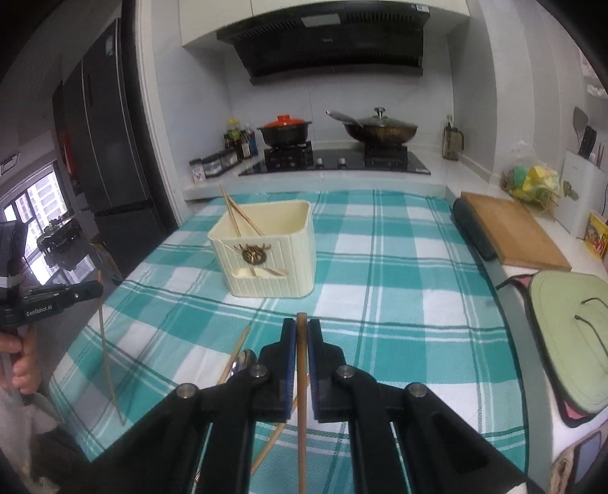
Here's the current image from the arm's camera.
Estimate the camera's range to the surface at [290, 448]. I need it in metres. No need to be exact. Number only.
0.20

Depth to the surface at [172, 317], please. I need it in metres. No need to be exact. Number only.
0.38

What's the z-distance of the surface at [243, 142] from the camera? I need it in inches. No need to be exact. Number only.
45

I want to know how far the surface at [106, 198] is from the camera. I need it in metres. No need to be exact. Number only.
0.99

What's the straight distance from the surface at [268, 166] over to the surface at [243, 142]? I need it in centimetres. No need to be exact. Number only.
36

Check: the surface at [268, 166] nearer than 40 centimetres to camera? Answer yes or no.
No

